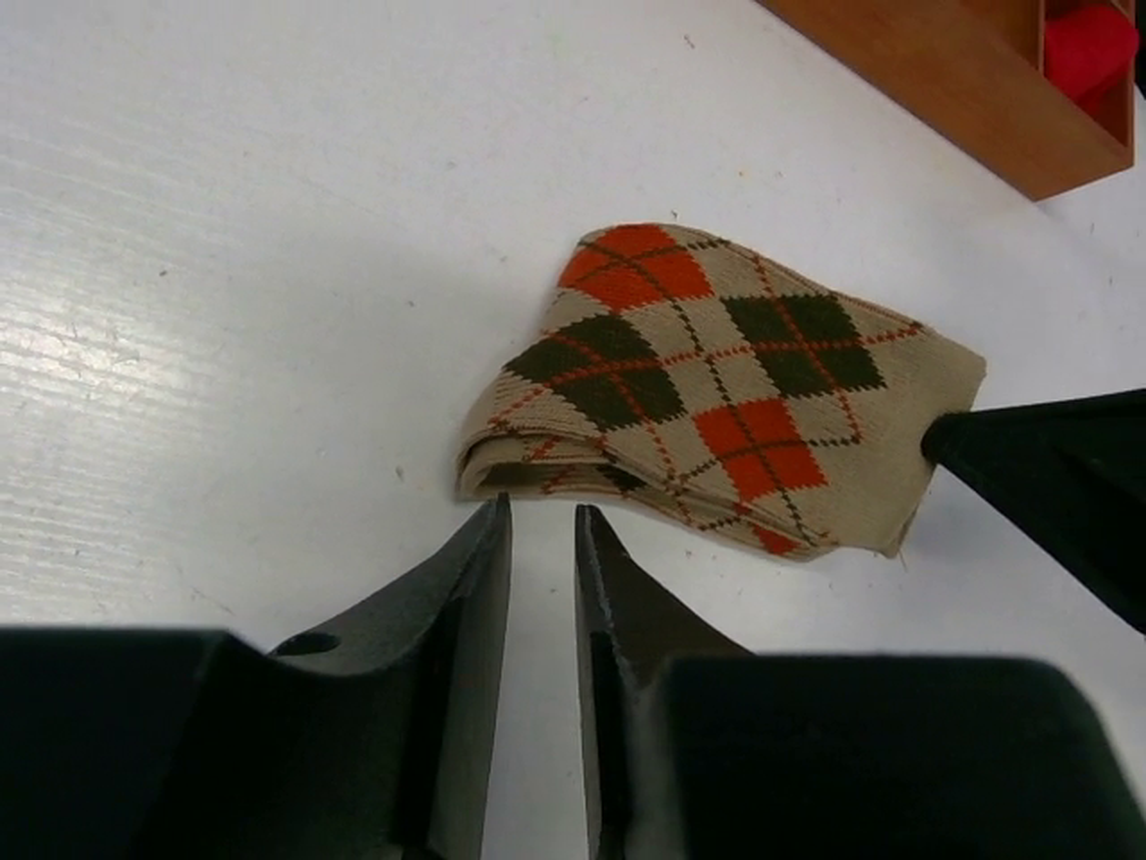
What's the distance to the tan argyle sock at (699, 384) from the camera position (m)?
Close to 0.212 m.
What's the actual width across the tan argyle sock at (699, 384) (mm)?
Something like 127 mm.
